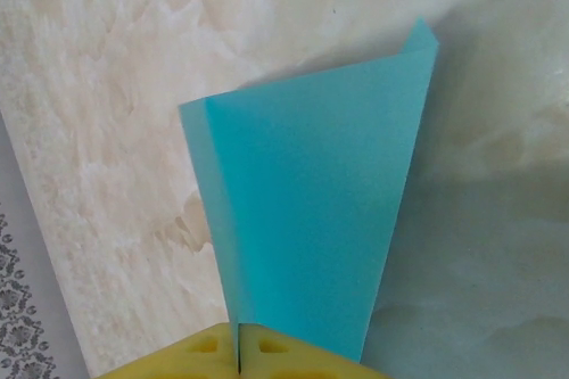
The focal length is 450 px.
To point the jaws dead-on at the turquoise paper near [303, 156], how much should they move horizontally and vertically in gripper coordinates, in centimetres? It's 2.0 cm right and 2.0 cm up in the gripper's frame.
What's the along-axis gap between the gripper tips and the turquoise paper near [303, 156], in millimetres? It's 54 mm.
